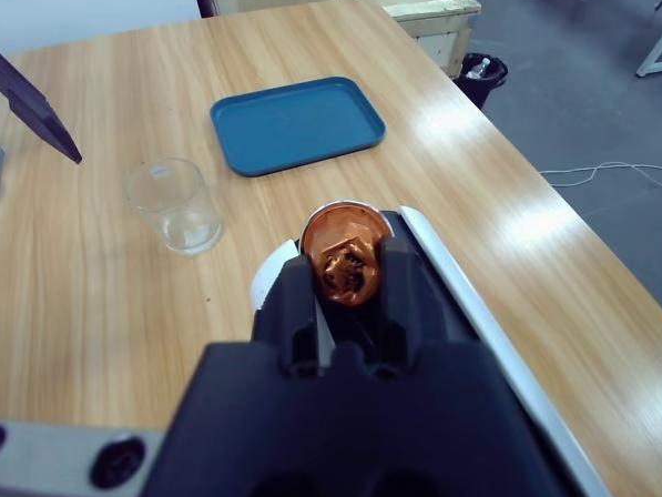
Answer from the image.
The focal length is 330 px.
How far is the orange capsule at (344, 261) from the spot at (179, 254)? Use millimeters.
330 mm

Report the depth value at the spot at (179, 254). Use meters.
0.389 m

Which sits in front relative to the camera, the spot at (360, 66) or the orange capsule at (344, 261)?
the orange capsule at (344, 261)

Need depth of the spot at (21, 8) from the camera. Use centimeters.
60.6 cm

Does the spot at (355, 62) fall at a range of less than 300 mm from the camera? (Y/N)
N

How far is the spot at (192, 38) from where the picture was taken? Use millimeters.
640 mm

